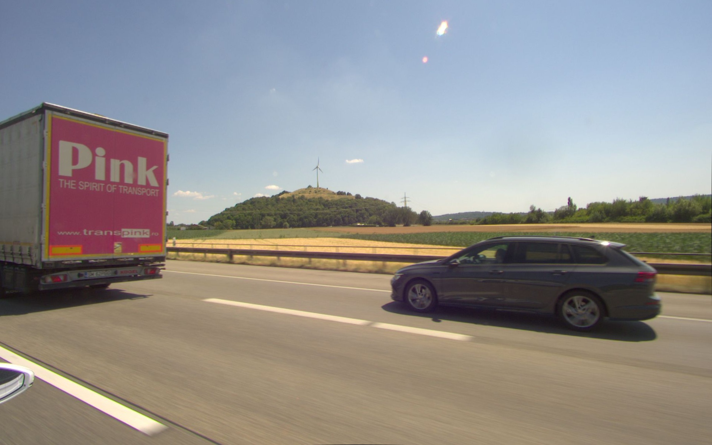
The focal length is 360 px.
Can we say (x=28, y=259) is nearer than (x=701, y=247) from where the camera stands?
Yes

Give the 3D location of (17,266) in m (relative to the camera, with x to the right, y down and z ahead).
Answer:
(-7.53, 0.80, 8.08)

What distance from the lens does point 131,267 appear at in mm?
8762

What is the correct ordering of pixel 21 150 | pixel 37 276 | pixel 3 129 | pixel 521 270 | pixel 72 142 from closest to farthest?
pixel 521 270 → pixel 72 142 → pixel 37 276 → pixel 21 150 → pixel 3 129

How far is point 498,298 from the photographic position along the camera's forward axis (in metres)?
6.29

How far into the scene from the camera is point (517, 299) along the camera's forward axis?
20.1 ft

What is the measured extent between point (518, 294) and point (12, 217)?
10649mm

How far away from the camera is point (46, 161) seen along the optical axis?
7166 mm

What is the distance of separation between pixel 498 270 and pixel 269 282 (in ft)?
24.4

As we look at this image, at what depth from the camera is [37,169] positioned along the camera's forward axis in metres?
7.22

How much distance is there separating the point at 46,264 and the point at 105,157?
7.37 ft

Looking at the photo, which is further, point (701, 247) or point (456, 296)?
point (701, 247)

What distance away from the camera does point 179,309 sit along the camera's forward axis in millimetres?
7437

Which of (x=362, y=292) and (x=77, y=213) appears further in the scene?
(x=362, y=292)

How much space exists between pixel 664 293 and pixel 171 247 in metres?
9.27

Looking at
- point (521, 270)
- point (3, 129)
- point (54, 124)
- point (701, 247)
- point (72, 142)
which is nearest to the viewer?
point (521, 270)

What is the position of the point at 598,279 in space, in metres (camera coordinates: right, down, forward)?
(3.70, 0.73, 5.57)

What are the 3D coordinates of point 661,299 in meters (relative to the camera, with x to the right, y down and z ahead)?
(4.34, 0.97, 5.19)

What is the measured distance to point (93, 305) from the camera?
7.76 m

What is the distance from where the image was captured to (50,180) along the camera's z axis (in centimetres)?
703

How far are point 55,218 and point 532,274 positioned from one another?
869 centimetres

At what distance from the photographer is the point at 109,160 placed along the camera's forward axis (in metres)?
7.37

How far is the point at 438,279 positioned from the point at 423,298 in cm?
192
